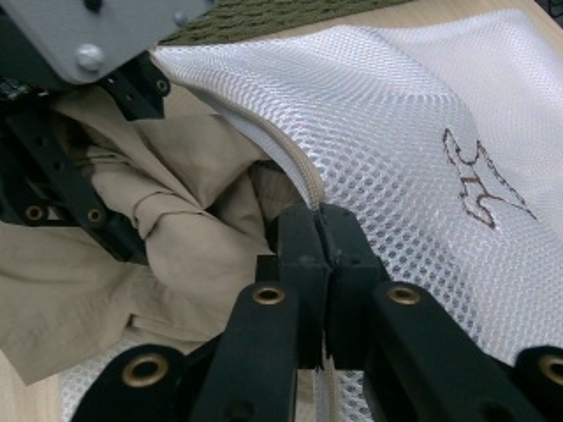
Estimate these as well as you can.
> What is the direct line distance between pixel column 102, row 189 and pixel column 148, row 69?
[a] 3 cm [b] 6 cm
b
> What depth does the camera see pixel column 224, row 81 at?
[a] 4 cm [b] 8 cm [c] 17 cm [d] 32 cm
c
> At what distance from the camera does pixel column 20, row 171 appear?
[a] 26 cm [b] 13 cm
b
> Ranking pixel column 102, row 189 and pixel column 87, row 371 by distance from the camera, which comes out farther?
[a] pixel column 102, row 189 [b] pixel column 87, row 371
b
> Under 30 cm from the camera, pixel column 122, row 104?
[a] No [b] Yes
b
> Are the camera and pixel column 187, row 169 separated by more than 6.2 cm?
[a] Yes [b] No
a
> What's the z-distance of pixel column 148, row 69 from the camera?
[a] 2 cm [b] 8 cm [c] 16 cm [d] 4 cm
c
